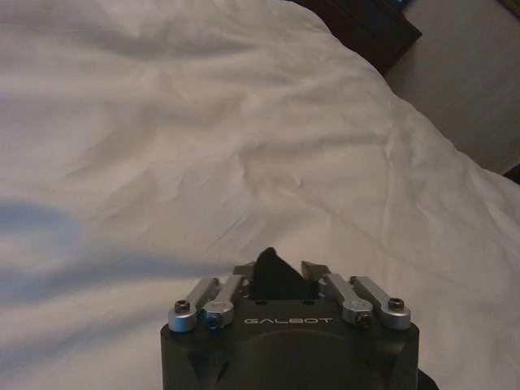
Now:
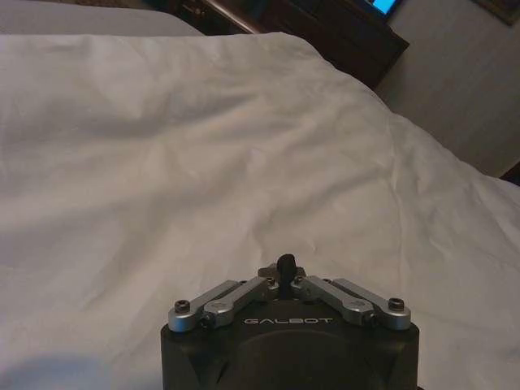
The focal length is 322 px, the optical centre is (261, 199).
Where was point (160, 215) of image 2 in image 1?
[149, 122]
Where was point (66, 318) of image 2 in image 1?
[46, 180]
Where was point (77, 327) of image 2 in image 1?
[57, 188]
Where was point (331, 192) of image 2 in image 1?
[323, 143]
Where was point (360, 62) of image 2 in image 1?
[370, 49]
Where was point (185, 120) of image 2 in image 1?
[184, 53]
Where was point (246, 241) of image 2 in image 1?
[232, 158]
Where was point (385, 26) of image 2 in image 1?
[399, 13]
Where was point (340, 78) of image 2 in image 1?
[346, 54]
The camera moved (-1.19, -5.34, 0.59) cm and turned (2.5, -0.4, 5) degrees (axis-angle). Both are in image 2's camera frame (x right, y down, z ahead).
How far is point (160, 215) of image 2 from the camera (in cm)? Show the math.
Match in image 1: (149, 122)
Lens distortion: small
Corrected for the turn = (149, 122) rotated by (-2.5, 0.4, -5) degrees = (147, 147)
Parallax in y = 147 − 215 = -68 px
Pixels from centre = 147 − 199 = -52 px
Depth = (focal length × move down − pixels from centre × move ahead) / parallax = (322 × (-5.34) − (-52) × 0.59) / (-68) = (-1719.48 − (-30.68)) / (-68) = -1688.8 / (-68) = 24.8 cm
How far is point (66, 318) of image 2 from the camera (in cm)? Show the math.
Match in image 1: (46, 180)
Lens distortion: small
Corrected for the turn = (46, 180) rotated by (-2.5, 0.4, -5) degrees = (49, 213)
Parallax in y = 213 − 318 = -105 px
Pixels from centre = 213 − 199 = 14 px
Depth = (focal length × move down − pixels from centre × move ahead) / parallax = (322 × (-5.34) − 14 × 0.59) / (-105) = (-1719.48 − 8.26) / (-105) = -1727.74 / (-105) = 16.5 cm
